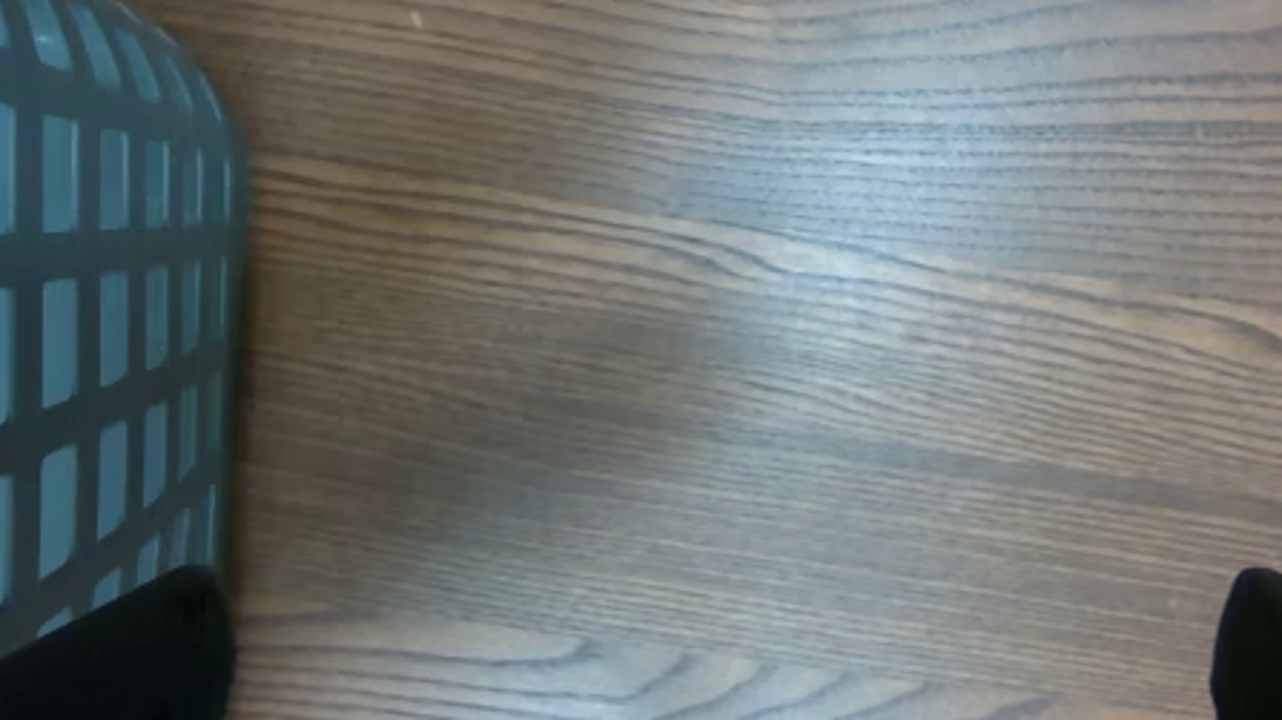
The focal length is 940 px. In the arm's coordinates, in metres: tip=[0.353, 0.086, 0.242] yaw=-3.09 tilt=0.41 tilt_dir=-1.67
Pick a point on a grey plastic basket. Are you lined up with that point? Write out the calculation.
Grey plastic basket: at (21, 162)
Where the gripper would land: (662, 347)
Offset right in the picture: about -0.126 m
Offset up in the picture: about 0.054 m
Picture right, in the arm's axes = (cos(yaw), sin(yaw)) = (cos(-3.09), sin(-3.09)) = (-0.999, -0.052)
Picture up, in the arm's axes = (-sin(yaw), cos(yaw)) = (0.052, -0.999)
Move = offset right * picture right + offset up * picture up = -0.126 * (-0.999, -0.052) + 0.054 * (0.052, -0.999) = (0.129, -0.047) m
New position = tip + move = (0.353, 0.086) + (0.129, -0.047) = (0.482, 0.039) m
Length of the move = sqrt(0.129^2 + (-0.047)^2) = 0.137 m
Lined up (within 0.02 m)? 0.137 >= 0.02, so no
